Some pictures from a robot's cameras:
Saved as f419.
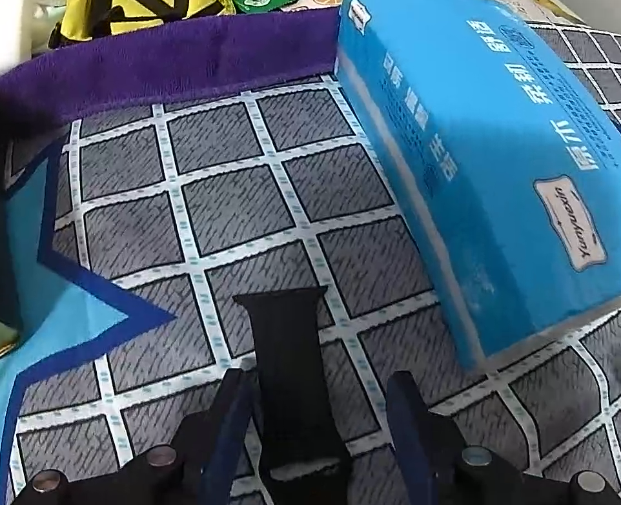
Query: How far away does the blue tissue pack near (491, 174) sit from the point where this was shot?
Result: In camera coordinates, the blue tissue pack near (491, 174) has a depth of 0.098m.
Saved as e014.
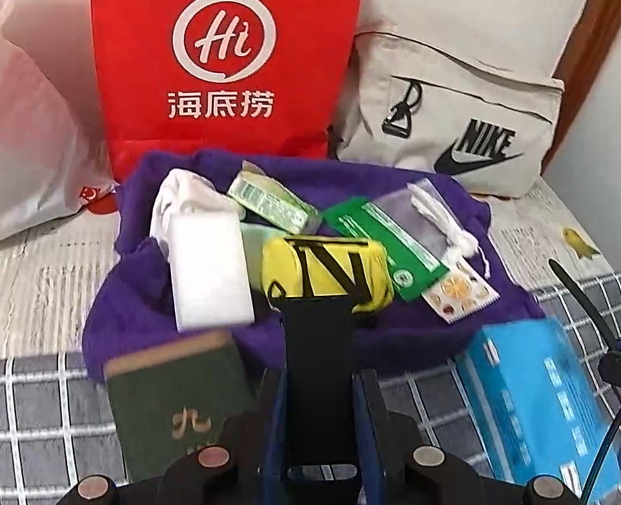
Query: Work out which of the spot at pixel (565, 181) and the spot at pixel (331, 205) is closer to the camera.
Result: The spot at pixel (565, 181) and the spot at pixel (331, 205) differ in depth, and the closer of them is the spot at pixel (331, 205).
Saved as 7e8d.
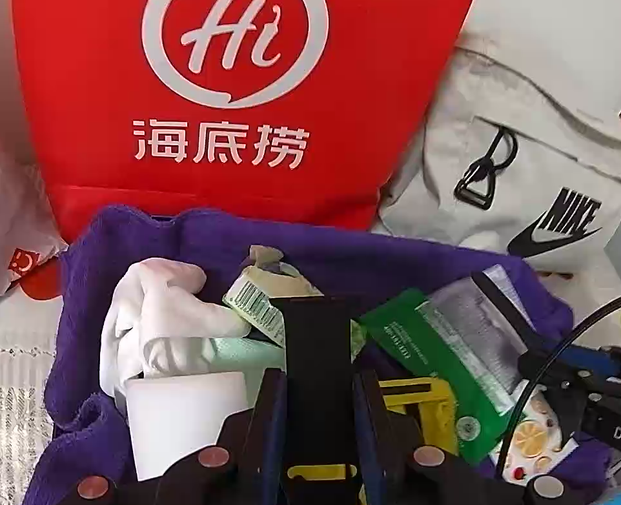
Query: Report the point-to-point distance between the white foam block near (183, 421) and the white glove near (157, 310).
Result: Measured point to point, the white foam block near (183, 421) and the white glove near (157, 310) are 0.051m apart.
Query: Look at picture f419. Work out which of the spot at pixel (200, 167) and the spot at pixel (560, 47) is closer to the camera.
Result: Looking at the spot at pixel (200, 167) and the spot at pixel (560, 47), the camera sits closer to the spot at pixel (200, 167).
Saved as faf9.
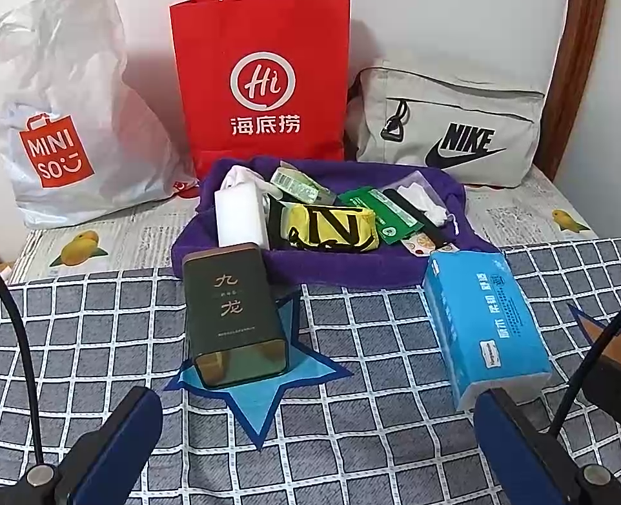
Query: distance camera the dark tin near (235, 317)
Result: The camera is separated from the dark tin near (235, 317) by 0.324m.
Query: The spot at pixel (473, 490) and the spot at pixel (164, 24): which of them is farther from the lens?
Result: Looking at the spot at pixel (473, 490) and the spot at pixel (164, 24), the one further back is the spot at pixel (164, 24).
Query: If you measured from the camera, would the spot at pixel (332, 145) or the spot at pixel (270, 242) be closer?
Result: For the spot at pixel (332, 145) versus the spot at pixel (270, 242), closer to the camera is the spot at pixel (270, 242).
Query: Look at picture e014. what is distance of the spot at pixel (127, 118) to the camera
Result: From the lens, the spot at pixel (127, 118) is about 0.324m away.
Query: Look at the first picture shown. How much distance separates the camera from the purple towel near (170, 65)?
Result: The picture puts the purple towel near (170, 65) at a depth of 0.159m.
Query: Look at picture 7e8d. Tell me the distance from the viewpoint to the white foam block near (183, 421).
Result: The distance between the lens and the white foam block near (183, 421) is 0.135m.
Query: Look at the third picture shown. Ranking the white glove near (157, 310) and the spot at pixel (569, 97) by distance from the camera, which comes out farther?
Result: Of the two, the white glove near (157, 310) and the spot at pixel (569, 97), the farther is the spot at pixel (569, 97).
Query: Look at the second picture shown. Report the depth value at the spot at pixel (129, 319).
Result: In camera coordinates, the spot at pixel (129, 319) has a depth of 0.230m.
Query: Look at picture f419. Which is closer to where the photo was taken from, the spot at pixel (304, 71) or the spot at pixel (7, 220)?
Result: Of the spot at pixel (304, 71) and the spot at pixel (7, 220), the camera is closer to the spot at pixel (7, 220).
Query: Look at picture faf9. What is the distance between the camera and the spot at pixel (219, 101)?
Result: Along the camera's viewing axis, the spot at pixel (219, 101) is 0.501m out.
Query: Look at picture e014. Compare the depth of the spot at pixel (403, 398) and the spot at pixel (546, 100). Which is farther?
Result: For the spot at pixel (403, 398) versus the spot at pixel (546, 100), the deeper object is the spot at pixel (546, 100).
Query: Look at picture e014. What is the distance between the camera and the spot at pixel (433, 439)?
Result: From where the picture was taken, the spot at pixel (433, 439) is about 0.256m away.
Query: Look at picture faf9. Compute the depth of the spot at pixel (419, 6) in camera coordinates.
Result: From the lens, the spot at pixel (419, 6) is about 0.559m away.
